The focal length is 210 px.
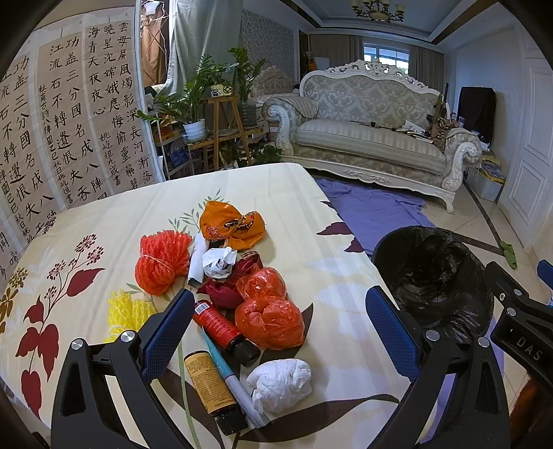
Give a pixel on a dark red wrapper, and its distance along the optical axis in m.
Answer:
[225, 292], 0.176 m

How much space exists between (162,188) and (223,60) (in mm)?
1252

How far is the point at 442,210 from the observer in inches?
54.38

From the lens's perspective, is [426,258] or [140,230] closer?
[140,230]

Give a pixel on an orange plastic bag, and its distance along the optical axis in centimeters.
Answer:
[232,224], 23.8 centimeters

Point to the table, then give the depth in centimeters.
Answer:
(104, 221), 33.2 centimeters

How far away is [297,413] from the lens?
0.110 meters

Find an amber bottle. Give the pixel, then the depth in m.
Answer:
(213,387), 0.112 m

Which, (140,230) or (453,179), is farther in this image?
(453,179)

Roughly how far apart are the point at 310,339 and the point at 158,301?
0.162m

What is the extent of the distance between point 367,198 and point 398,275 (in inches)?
47.96

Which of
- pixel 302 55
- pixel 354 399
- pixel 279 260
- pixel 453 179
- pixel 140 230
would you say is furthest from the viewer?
pixel 302 55

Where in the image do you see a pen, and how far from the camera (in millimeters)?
(230,378), 121 millimeters

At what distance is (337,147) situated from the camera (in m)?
1.532

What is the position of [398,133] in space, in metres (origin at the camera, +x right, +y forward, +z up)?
(1.009, 1.438, 0.772)

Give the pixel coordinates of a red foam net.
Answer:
(161, 260)

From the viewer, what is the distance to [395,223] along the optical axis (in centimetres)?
124.4

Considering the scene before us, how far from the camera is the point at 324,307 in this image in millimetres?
186

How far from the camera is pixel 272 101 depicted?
159.0 centimetres

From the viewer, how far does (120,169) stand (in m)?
0.893

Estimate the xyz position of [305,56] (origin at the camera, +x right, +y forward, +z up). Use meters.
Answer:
(0.705, 4.016, 4.196)

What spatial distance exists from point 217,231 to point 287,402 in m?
0.184

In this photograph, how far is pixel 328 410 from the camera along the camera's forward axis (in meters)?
0.109
